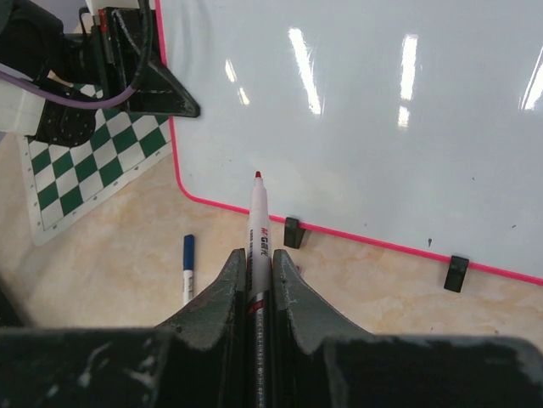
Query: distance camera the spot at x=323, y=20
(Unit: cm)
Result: 27.7
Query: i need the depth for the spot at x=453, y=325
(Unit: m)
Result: 0.309
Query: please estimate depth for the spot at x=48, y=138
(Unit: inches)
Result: 16.3
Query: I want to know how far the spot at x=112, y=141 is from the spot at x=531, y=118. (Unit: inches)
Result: 20.1
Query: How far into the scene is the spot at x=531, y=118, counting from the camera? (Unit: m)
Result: 0.241
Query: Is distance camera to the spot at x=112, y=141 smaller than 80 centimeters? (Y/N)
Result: Y.
